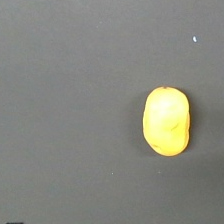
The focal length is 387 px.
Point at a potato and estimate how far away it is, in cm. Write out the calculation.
Pixel: (167, 122)
Edges: (166, 87), (166, 156)
Span in the image = 156 - 87 = 69 px
Actual span ≈ 9.0 cm
Depth = focal length · actual span / span in the image = 387 · 9.0 / 69 = 50.5 cm
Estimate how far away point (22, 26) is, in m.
0.514
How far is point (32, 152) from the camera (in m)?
0.549
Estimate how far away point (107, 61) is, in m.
0.520
